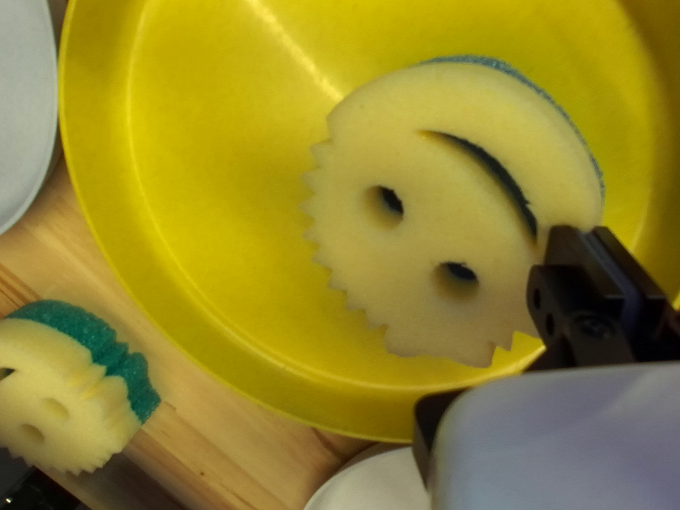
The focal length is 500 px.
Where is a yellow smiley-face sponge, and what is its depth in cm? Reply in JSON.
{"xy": [434, 213], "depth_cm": 15.9}
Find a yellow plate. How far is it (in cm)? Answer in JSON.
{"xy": [207, 177], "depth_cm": 22.6}
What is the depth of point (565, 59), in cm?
17.4
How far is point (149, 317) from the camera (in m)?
0.242
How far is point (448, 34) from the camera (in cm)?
17.8
